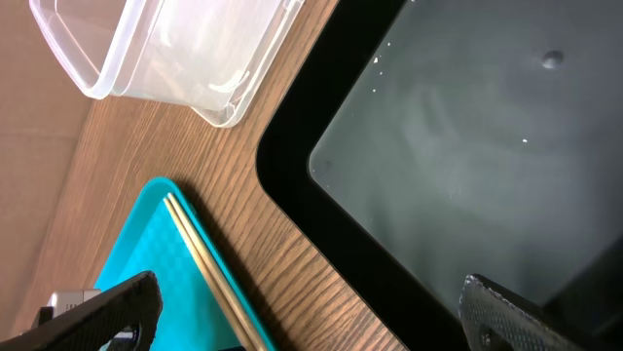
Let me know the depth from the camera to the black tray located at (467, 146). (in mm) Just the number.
163

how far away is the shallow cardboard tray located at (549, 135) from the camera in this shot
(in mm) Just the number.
shallow cardboard tray not found

